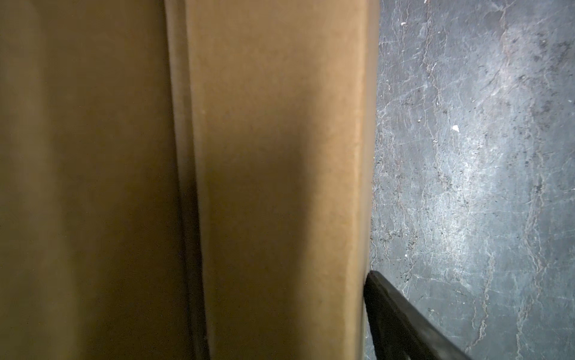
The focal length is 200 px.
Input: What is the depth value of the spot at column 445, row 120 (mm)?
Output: 170
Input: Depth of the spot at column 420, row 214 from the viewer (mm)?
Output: 185
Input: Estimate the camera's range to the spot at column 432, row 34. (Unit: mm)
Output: 167
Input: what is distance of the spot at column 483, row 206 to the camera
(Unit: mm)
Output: 168
